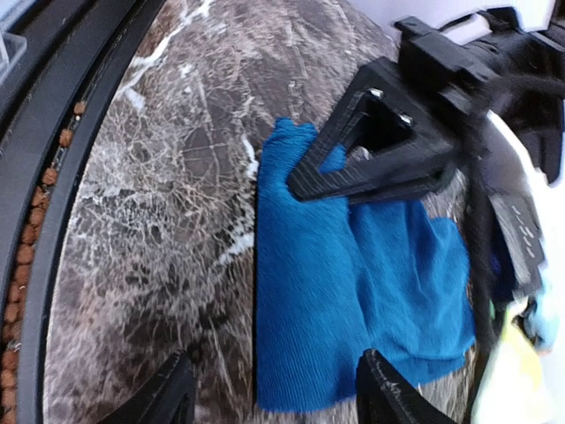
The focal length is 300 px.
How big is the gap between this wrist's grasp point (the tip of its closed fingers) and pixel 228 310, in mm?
43

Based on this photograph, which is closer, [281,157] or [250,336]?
[250,336]

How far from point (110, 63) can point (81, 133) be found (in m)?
0.049

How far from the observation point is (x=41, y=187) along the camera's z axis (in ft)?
0.329

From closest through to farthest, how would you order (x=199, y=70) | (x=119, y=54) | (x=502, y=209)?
1. (x=502, y=209)
2. (x=119, y=54)
3. (x=199, y=70)

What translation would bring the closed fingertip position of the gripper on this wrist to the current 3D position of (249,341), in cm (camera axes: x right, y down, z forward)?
(-1.2, 0.7, 3.7)

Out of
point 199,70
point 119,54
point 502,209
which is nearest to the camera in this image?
point 502,209

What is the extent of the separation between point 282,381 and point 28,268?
109 mm

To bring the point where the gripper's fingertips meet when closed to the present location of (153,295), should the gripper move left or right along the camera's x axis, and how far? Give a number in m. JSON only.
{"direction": "left", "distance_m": 0.050}

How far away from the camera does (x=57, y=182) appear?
0.104 m

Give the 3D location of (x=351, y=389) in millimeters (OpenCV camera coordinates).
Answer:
(31, 71, 104)

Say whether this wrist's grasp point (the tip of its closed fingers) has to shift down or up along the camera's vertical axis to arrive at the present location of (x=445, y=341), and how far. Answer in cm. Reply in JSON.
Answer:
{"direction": "down", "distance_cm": 4.8}

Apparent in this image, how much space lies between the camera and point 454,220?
31.4cm

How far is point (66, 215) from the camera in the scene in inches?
4.04

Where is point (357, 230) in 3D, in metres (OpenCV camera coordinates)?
(0.051, 0.011, 0.180)

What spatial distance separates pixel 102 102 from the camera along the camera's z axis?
0.126m

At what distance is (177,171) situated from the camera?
138 millimetres

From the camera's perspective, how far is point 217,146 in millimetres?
157

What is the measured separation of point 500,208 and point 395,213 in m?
0.094

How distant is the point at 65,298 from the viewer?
92 mm

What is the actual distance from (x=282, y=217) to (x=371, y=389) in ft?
0.265

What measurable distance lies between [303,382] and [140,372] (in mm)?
63

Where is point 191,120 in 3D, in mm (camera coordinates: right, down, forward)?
(-45, -49, 153)

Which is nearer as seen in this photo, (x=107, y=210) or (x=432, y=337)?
(x=107, y=210)

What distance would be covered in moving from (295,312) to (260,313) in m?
0.017

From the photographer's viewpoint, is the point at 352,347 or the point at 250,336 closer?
the point at 352,347

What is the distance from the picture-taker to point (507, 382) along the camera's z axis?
21.3 cm
